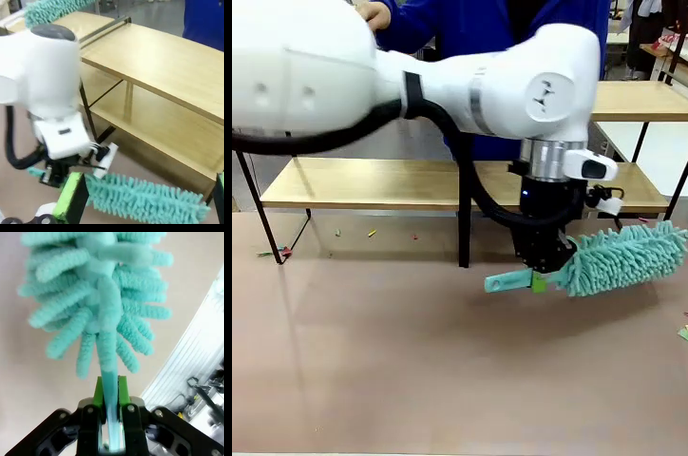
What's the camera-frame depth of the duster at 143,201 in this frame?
0.445 metres
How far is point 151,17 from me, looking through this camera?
3.242 metres
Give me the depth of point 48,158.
0.400 metres
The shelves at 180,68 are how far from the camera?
0.428 metres
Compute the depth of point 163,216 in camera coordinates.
0.441 metres
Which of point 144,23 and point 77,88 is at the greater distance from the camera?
Point 144,23
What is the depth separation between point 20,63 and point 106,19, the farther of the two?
0.342 metres
